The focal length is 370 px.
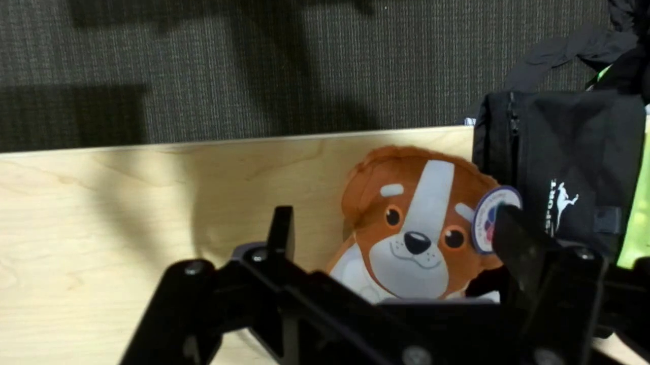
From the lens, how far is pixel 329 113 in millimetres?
1021

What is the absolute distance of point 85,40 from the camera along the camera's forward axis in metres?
0.992

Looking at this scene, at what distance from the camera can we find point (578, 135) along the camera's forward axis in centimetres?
22.6

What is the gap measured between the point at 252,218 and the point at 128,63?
3.109 feet

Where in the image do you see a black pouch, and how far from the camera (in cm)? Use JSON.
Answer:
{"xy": [563, 152], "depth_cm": 22.6}

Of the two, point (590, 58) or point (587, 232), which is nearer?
point (587, 232)

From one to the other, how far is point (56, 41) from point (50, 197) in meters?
0.986

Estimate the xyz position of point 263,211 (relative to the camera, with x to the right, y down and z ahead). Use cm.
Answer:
(-4.4, 1.9, 26.0)

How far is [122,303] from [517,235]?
0.265 metres

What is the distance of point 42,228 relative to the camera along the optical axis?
0.862ft

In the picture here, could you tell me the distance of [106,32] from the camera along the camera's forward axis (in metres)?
0.987

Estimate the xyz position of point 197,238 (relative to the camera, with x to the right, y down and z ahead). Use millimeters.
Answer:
(-92, 39, 264)

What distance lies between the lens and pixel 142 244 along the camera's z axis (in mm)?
264

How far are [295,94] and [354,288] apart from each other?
856 millimetres

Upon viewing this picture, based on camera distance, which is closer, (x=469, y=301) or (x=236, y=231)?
(x=469, y=301)

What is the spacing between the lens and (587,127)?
226 mm

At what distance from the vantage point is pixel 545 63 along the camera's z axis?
0.983 metres

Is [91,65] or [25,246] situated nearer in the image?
[25,246]
